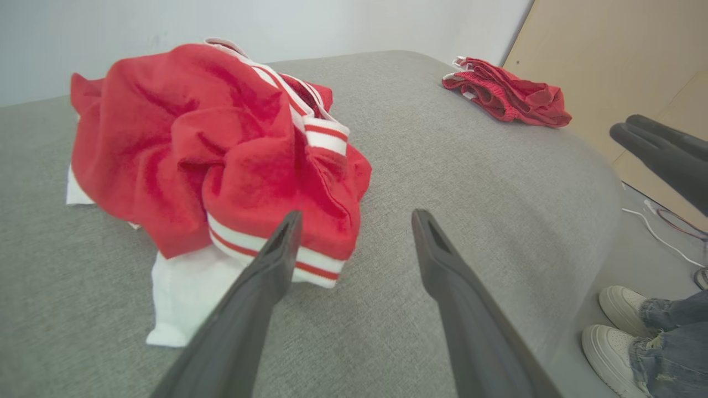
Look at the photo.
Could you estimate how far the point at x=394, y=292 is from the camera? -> around 0.180m
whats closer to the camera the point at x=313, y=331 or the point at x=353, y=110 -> the point at x=313, y=331
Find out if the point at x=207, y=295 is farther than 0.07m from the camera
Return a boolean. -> true
